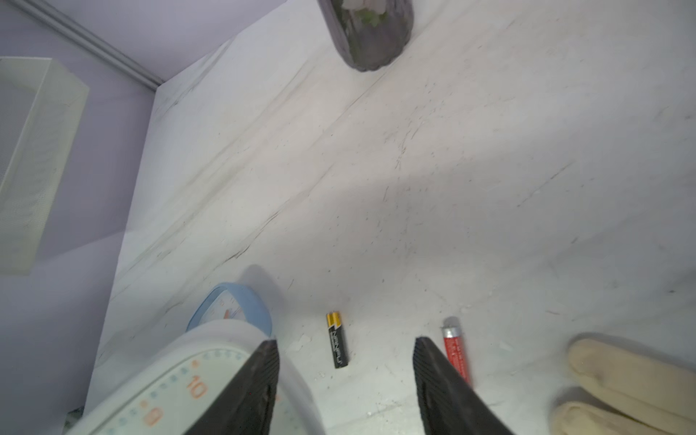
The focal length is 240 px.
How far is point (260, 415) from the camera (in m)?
0.078
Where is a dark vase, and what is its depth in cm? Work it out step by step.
Pixel: (371, 26)
Edges: (331, 35), (410, 35)
Size in the image = 410 − 331 = 79 px
Actual size ≈ 9.4 cm
Depth = focal length × actual size / size in the image = 240 × 9.4 / 79 = 28.6 cm
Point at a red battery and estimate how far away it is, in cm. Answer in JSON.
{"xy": [450, 331], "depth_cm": 20.4}
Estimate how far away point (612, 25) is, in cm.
21.2
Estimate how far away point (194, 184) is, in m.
0.458
